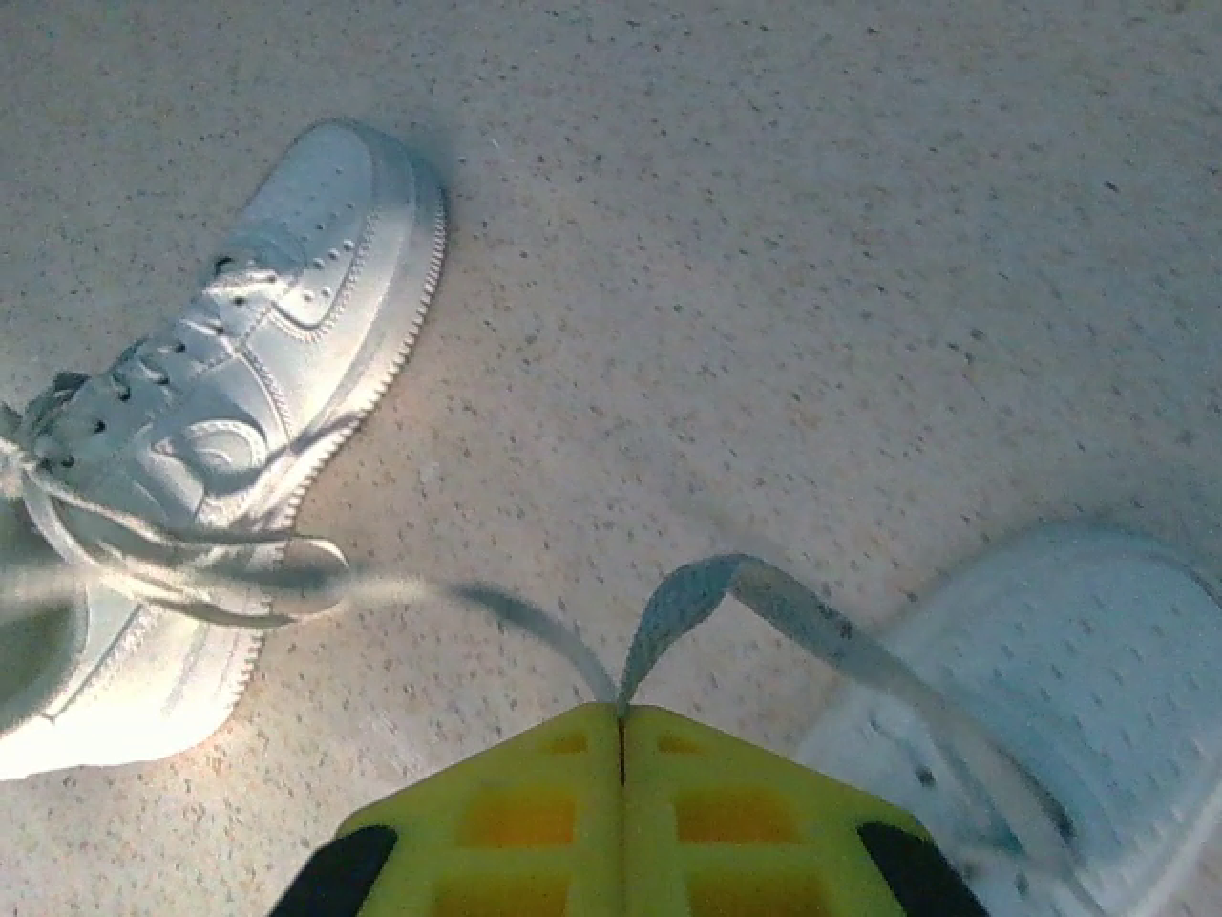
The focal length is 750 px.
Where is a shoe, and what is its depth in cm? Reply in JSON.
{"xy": [163, 469], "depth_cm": 25.4}
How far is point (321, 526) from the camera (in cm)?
32.5
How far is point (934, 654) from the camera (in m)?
0.204
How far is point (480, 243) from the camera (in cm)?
33.0
